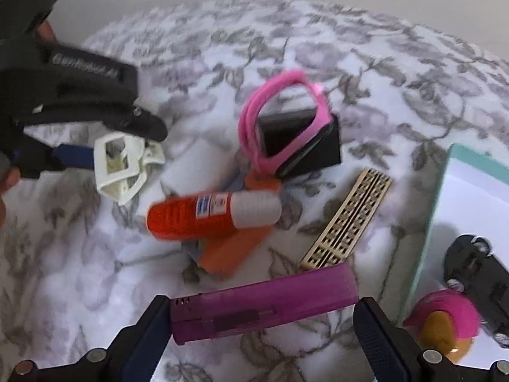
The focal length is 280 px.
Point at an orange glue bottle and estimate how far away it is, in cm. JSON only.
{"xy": [214, 213], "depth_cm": 14.4}
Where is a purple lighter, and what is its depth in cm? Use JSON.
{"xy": [295, 297], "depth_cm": 11.3}
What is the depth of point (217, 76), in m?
0.277
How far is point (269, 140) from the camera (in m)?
0.164
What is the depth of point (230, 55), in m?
0.296
